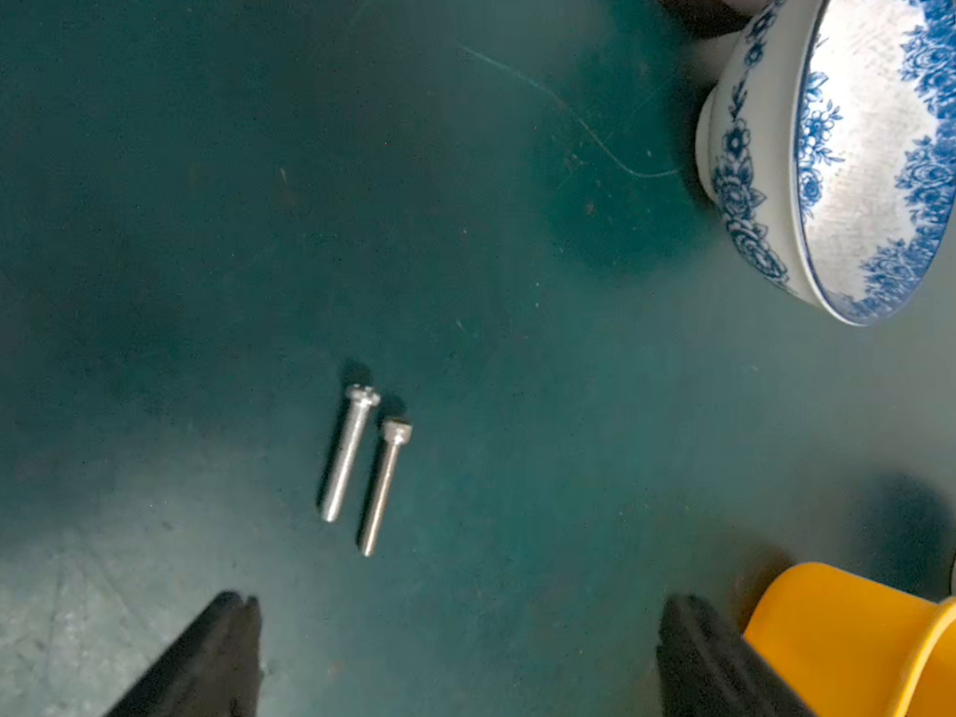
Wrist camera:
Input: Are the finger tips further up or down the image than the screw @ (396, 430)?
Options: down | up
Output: down
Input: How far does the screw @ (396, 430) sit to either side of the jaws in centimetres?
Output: 1.7cm to the left.
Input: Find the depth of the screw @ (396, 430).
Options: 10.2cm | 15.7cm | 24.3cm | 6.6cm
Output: 15.7cm
